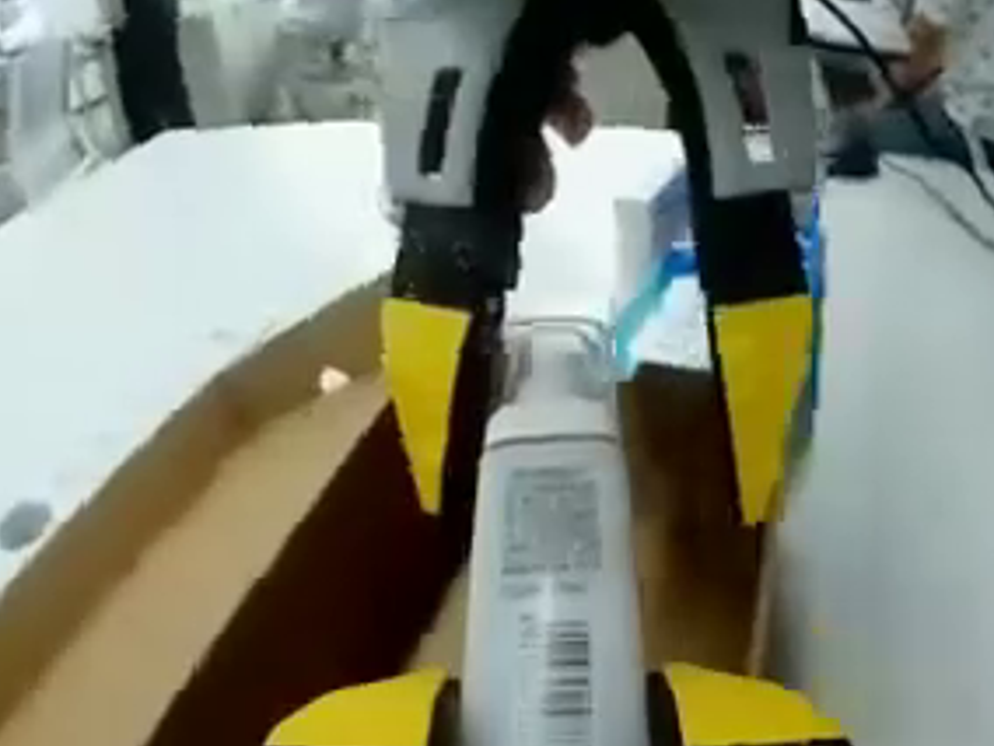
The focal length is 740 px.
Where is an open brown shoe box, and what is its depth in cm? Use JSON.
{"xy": [131, 618], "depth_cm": 25.4}
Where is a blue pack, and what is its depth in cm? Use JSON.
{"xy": [645, 250], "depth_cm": 51.4}
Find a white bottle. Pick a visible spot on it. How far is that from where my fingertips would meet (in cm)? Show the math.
Where the fingertips would meet: at (545, 630), depth ≈ 12.4 cm
White bottle: at (551, 600), depth ≈ 10.7 cm
Forward = object depth − fingertip depth = 10.7 − 12.4 = -1.7 cm
Right of the fingertips ≈ 0.1 cm
Down from the fingertips ≈ -1.2 cm
Straight-line distance = √(forward² + right² + down²) = √((-1.7)² + 0.1² + (-1.2)²) = 2.1 cm
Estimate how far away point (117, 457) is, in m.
0.399
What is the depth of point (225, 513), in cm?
30.8
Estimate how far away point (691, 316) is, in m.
0.433
